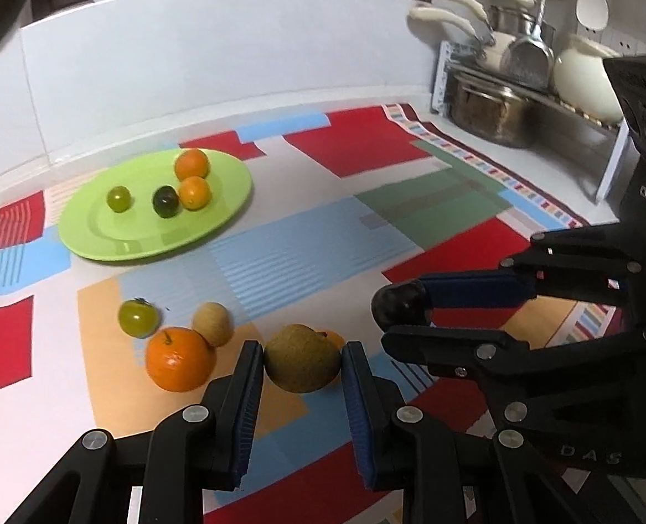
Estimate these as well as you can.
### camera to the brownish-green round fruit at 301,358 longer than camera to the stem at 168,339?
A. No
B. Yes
A.

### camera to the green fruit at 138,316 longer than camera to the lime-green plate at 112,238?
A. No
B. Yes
A.

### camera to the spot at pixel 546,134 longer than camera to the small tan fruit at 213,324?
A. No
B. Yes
B.

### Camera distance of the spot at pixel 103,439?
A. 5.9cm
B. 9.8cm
A.

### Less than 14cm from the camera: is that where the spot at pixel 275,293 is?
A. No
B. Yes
A.

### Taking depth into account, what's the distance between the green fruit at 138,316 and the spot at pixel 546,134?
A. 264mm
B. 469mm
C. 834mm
C.

